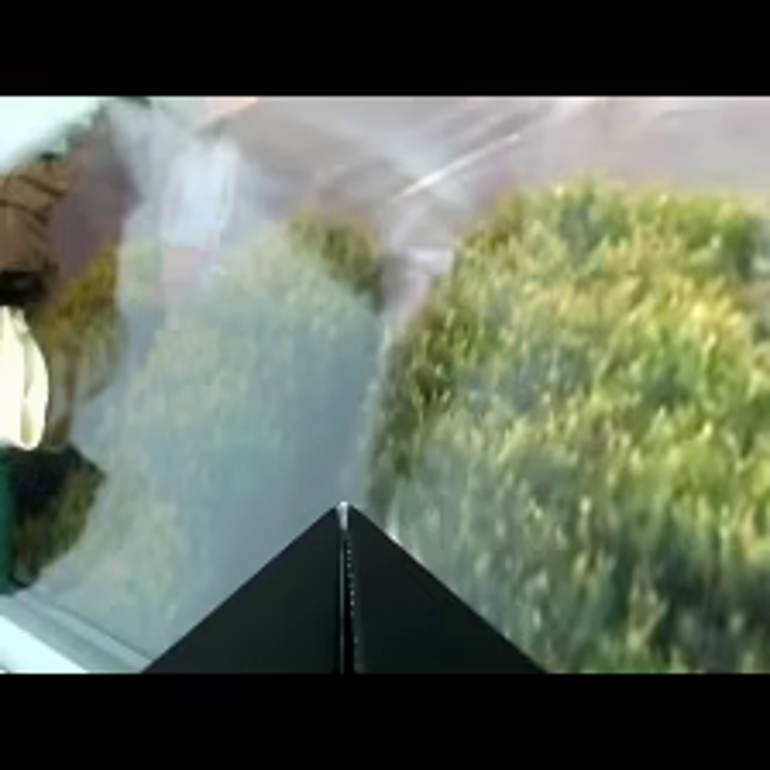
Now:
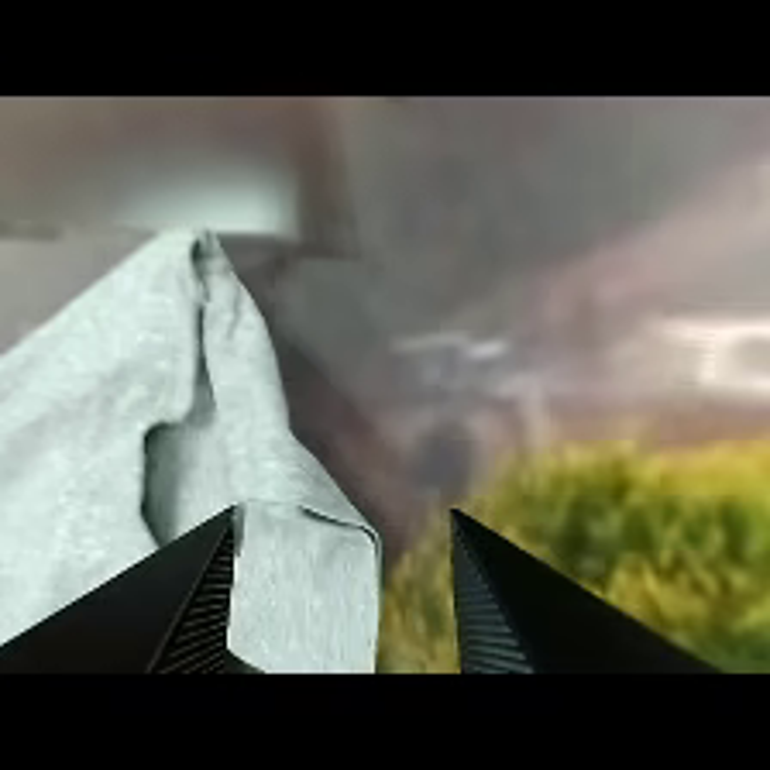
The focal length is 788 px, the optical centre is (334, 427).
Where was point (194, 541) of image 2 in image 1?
on the gripper
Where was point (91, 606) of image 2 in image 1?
on the gripper
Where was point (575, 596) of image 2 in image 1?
on the gripper
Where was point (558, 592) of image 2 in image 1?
on the gripper
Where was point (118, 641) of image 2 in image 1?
on the gripper
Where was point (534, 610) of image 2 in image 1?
on the gripper
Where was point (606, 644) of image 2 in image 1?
on the gripper
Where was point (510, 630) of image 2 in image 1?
on the gripper
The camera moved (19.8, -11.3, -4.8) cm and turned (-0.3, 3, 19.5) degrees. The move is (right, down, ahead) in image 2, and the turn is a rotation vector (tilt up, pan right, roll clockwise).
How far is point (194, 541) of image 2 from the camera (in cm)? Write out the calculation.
In image 1: it moves with the camera, so can't triangulate
Estimated depth ≈ 14.6 cm
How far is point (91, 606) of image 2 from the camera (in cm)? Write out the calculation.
In image 1: it moves with the camera, so can't triangulate
Estimated depth ≈ 11.8 cm
